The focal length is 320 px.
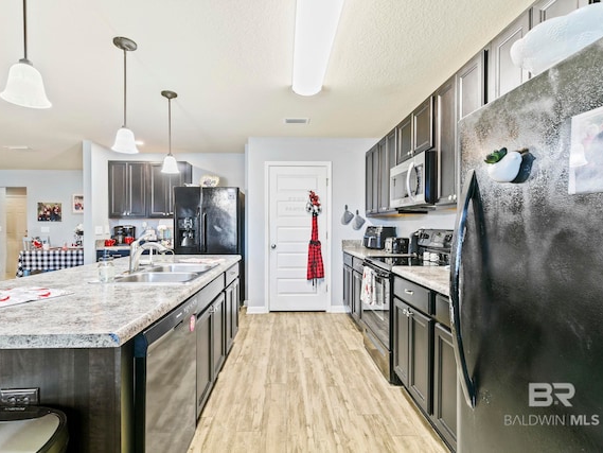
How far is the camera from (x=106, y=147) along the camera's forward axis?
5065 millimetres

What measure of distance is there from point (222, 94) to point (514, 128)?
2.73m

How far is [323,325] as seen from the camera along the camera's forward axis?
392cm

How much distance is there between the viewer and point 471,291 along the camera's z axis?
0.98 m

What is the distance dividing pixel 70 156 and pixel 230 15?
17.4ft

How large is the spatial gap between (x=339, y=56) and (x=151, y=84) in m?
1.67

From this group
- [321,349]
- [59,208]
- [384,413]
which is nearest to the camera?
[384,413]

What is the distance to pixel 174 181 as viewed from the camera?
5292 millimetres

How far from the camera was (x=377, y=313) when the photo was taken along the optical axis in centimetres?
282

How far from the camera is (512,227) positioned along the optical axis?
0.84 metres

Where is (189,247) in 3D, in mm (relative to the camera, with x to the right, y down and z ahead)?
(-1581, 296, 4466)

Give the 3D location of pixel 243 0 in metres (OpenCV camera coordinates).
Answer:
(-0.33, -1.26, 1.78)

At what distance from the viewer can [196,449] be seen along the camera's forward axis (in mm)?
1721

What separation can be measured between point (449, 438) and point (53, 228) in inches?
323

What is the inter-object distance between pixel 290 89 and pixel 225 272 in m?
1.74

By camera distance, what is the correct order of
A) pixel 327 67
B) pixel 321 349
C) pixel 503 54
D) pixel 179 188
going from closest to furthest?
pixel 503 54
pixel 327 67
pixel 321 349
pixel 179 188

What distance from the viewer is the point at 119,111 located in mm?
3485

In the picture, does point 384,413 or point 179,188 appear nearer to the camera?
point 384,413

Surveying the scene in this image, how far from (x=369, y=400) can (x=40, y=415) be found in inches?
75.8

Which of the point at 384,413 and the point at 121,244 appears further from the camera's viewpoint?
the point at 121,244

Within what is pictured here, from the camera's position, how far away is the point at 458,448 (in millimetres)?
1118

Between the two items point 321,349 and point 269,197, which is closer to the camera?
point 321,349

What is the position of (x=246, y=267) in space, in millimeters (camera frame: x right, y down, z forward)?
(-851, 633, 4903)
